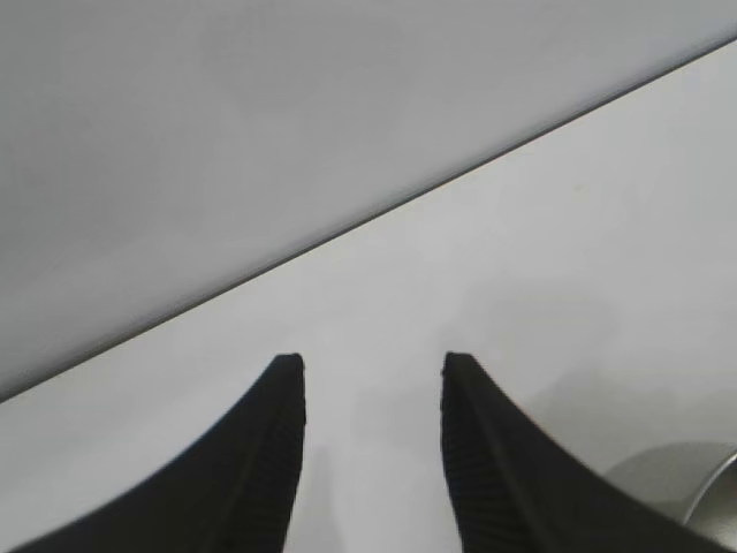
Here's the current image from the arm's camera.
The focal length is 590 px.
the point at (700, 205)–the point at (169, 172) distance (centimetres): 33.8
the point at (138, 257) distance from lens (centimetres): 29.8
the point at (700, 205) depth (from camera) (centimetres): 40.2
